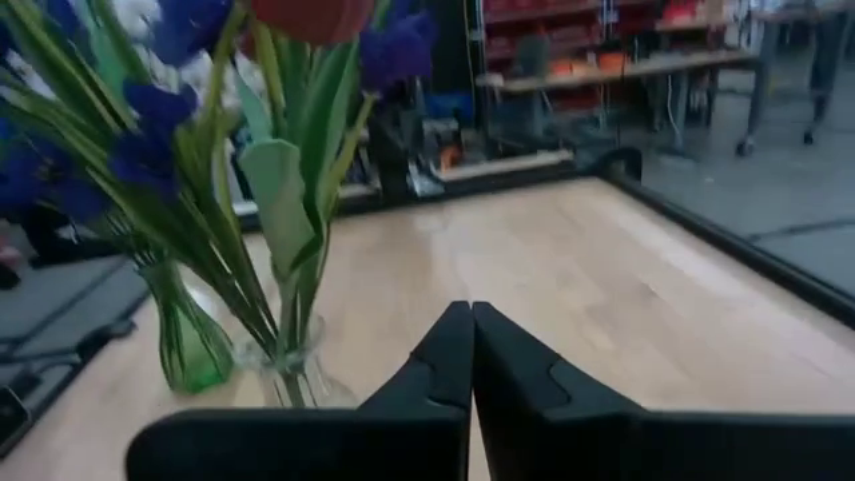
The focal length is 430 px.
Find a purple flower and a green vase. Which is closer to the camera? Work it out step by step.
Purple flower: at (143, 154), depth: about 15.5 cm
Green vase: at (197, 362), depth: about 40.2 cm
Comparison: 15.5 < 40.2
Closer to the camera: purple flower
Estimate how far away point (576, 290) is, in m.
0.471
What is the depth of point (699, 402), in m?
0.318
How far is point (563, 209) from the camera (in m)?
0.687
